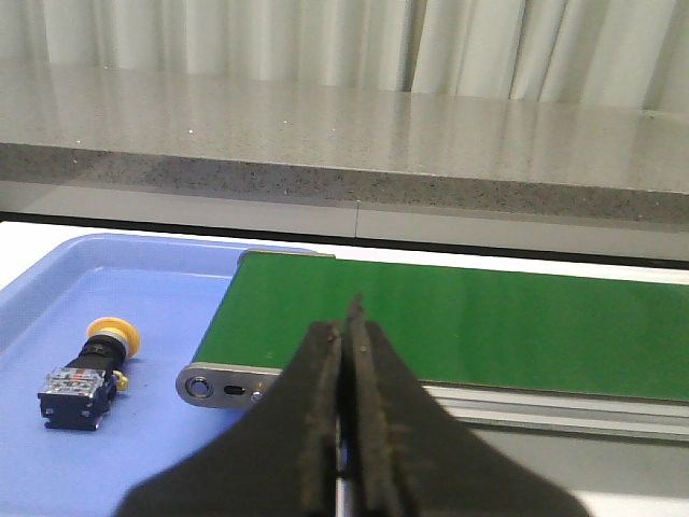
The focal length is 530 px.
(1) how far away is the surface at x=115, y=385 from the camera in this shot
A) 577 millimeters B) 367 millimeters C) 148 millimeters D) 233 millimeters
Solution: B) 367 millimeters
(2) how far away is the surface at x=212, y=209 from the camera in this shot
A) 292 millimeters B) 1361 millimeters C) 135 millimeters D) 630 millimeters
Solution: D) 630 millimeters
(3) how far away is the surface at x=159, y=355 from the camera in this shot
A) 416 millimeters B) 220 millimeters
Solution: A) 416 millimeters
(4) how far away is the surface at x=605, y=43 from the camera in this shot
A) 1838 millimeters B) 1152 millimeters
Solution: B) 1152 millimeters
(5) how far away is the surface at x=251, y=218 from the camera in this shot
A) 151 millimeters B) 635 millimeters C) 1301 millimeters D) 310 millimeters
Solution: B) 635 millimeters
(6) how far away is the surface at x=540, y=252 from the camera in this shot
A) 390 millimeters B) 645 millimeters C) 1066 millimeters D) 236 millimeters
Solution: B) 645 millimeters
